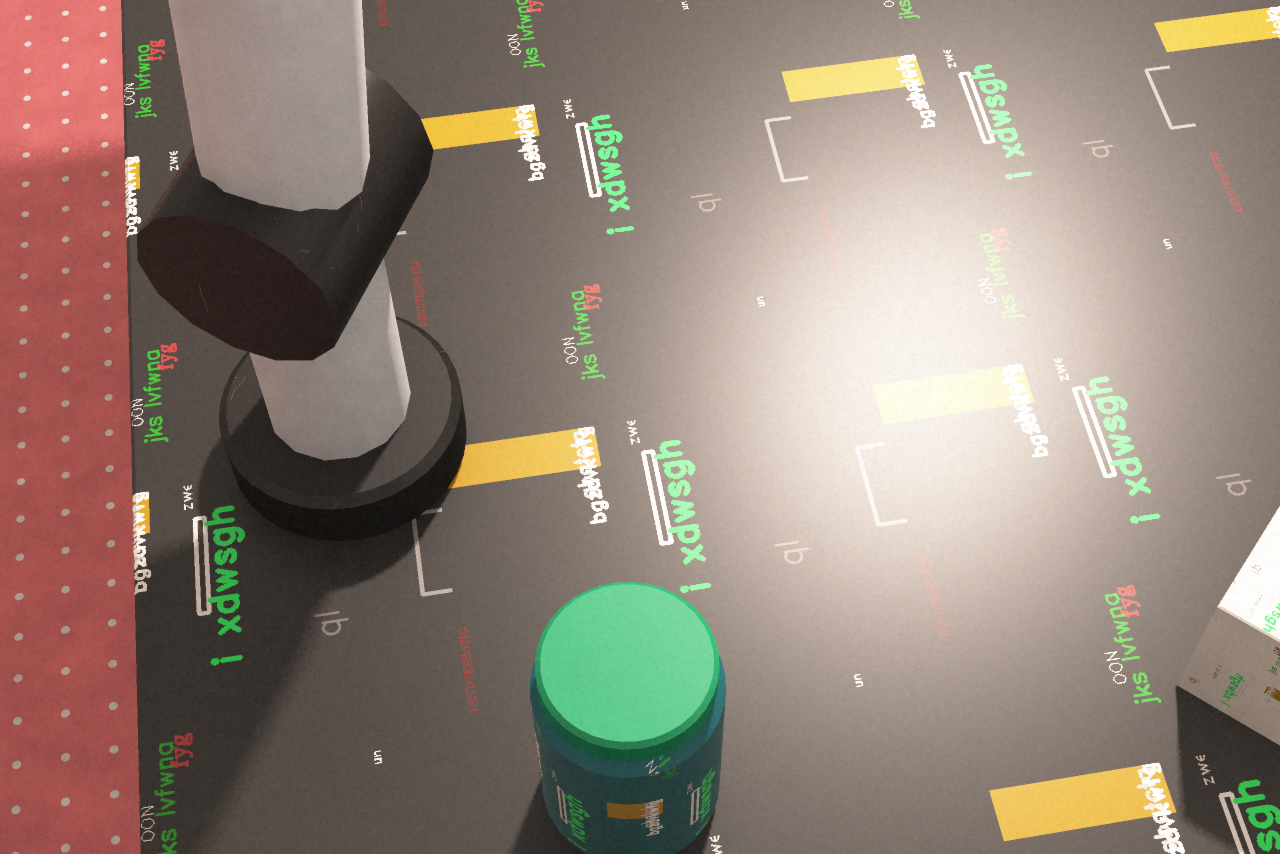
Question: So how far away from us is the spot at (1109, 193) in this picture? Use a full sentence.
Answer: Seen from the camera, the spot at (1109, 193) lies at a depth of 0.923 meters.

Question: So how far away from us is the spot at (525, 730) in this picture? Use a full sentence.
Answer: Seen from the camera, the spot at (525, 730) lies at a depth of 0.768 meters.

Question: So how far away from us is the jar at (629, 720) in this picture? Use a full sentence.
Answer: Seen from the camera, the jar at (629, 720) lies at a depth of 0.647 meters.

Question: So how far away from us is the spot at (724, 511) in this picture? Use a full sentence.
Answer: Seen from the camera, the spot at (724, 511) lies at a depth of 0.824 meters.

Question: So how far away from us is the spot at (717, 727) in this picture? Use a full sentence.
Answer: Seen from the camera, the spot at (717, 727) lies at a depth of 0.671 meters.

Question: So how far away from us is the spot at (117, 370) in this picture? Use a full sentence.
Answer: Seen from the camera, the spot at (117, 370) lies at a depth of 1.961 meters.

